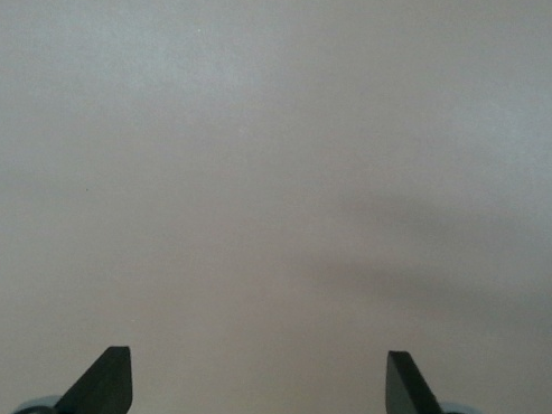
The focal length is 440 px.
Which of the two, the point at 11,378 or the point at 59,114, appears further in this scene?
the point at 11,378

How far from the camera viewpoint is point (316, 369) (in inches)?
24.55

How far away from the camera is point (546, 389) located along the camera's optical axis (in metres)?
0.608

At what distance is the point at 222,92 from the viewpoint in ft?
1.842

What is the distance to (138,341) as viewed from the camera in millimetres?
631

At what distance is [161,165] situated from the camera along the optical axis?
1.912 ft

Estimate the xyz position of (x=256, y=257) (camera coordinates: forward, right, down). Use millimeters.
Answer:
(599, -26, 70)

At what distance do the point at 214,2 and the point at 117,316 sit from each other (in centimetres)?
44.6

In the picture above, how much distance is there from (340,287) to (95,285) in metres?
0.346

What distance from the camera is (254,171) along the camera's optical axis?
57.8 cm

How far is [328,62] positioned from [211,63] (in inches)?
5.88

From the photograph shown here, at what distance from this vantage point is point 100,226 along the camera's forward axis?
60.2 cm

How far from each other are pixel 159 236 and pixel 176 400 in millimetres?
252

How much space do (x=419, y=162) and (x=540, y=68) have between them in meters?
0.188

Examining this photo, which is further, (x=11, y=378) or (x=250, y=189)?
(x=11, y=378)

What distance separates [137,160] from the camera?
0.583 metres

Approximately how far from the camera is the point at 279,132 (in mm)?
566

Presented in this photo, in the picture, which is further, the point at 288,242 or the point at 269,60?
the point at 288,242

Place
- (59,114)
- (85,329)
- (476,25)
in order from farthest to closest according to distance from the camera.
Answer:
(85,329) > (59,114) > (476,25)

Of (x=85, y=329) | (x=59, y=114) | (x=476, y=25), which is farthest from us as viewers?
(x=85, y=329)

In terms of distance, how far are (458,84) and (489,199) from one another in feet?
0.514

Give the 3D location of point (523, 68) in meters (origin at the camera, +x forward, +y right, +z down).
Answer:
(0.536, 0.311, -0.174)

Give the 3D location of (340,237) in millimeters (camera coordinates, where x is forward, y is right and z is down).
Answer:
(587, 88, 42)
